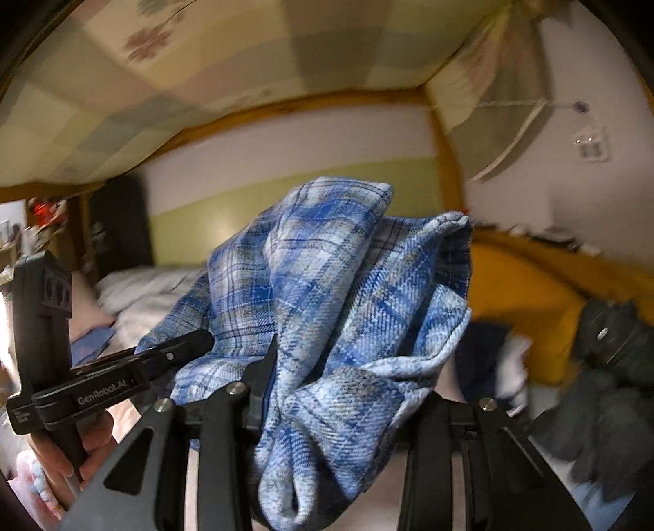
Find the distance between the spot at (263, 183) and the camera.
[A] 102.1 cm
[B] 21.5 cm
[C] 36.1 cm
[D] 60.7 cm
[A] 102.1 cm
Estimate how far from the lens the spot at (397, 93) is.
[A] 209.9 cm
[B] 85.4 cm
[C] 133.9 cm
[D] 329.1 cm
[B] 85.4 cm
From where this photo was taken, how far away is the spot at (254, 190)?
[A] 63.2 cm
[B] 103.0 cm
[B] 103.0 cm
